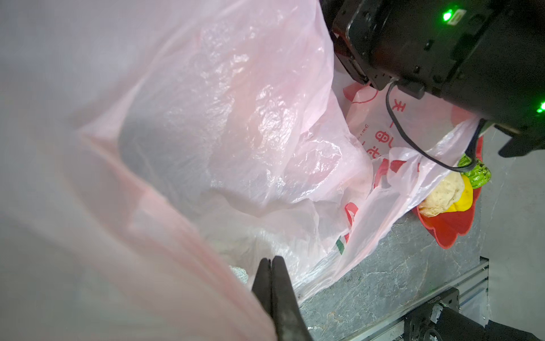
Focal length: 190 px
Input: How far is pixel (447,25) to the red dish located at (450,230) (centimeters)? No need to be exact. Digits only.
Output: 34
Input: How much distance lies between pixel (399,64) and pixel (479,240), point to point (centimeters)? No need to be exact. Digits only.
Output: 66
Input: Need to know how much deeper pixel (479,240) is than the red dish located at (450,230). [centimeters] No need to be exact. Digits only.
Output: 19
